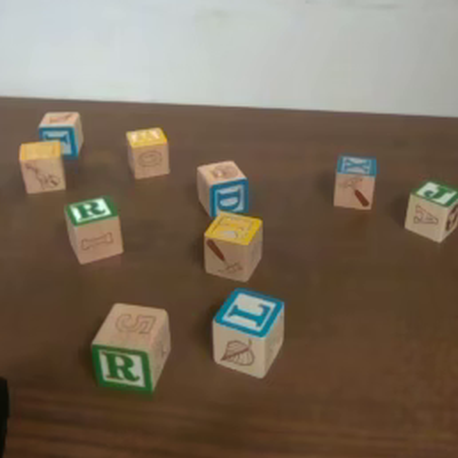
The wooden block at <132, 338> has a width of 4 cm.
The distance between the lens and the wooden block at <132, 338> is 29 cm.
